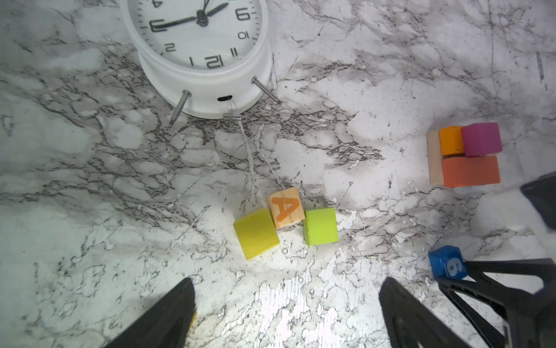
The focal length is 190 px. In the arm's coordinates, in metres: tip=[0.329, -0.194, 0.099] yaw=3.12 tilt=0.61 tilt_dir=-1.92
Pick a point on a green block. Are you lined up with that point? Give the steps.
Green block: pixel (320, 225)
Where the gripper would land if it went straight down: (266, 255)
Gap right in the image ≈ 0.053 m
Gap up in the image ≈ 0.019 m
Image right, in the arm's axes = (cos(yaw), sin(yaw)) = (cos(3.12), sin(3.12)) = (-1.000, 0.022)
Image up, in the arm's axes = (-sin(yaw), cos(yaw)) = (-0.022, -1.000)
Move = gap right × image right + gap up × image up = 0.053 × (-1.000, 0.022) + 0.019 × (-0.022, -1.000) = (-0.053, -0.018) m
Target = tip + move = (0.329, -0.194) + (-0.053, -0.018) = (0.276, -0.212) m
Distance to move = √((-0.053)² + (-0.018)²) = 0.056 m
Lined up (within 0.02 m)? 0.056 ≥ 0.02, so no
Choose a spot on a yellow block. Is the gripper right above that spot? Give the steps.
Yellow block: pixel (255, 233)
Where the gripper would land if it went straight down: (266, 255)
Gap right in the image ≈ -0.009 m
Gap up in the image ≈ 0.017 m
Image right, in the arm's axes = (cos(yaw), sin(yaw)) = (cos(3.12), sin(3.12)) = (-1.000, 0.022)
Image up, in the arm's axes = (-sin(yaw), cos(yaw)) = (-0.022, -1.000)
Move = gap right × image right + gap up × image up = -0.009 × (-1.000, 0.022) + 0.017 × (-0.022, -1.000) = (0.009, -0.017) m
Target = tip + move = (0.329, -0.194) + (0.009, -0.017) = (0.338, -0.211) m
Distance to move = √(0.009² + (-0.017)²) = 0.019 m
Lined up (within 0.02 m)? 0.019 < 0.02, so yes
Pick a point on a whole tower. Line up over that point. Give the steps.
Whole tower: pixel (465, 154)
Where the gripper would land if it went straight down: (266, 255)
Gap right in the image ≈ 0.216 m
Gap up in the image ≈ 0.089 m
Image right, in the arm's axes = (cos(yaw), sin(yaw)) = (cos(3.12), sin(3.12)) = (-1.000, 0.022)
Image up, in the arm's axes = (-sin(yaw), cos(yaw)) = (-0.022, -1.000)
Move = gap right × image right + gap up × image up = 0.216 × (-1.000, 0.022) + 0.089 × (-0.022, -1.000) = (-0.218, -0.084) m
Target = tip + move = (0.329, -0.194) + (-0.218, -0.084) = (0.111, -0.278) m
Distance to move = √((-0.218)² + (-0.084)²) = 0.234 m
Lined up before moving (within 0.02 m)? 0.234 ≥ 0.02, so no
